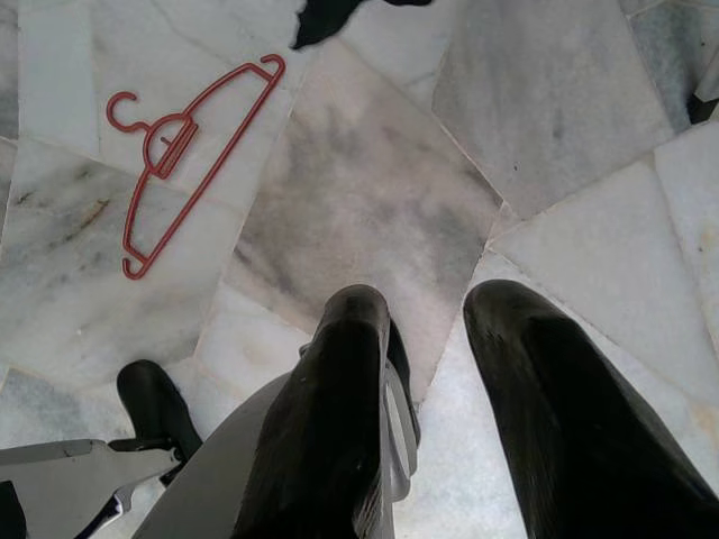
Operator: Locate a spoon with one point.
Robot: spoon not visible
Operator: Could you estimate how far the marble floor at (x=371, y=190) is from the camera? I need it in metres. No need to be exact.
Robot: 0.62
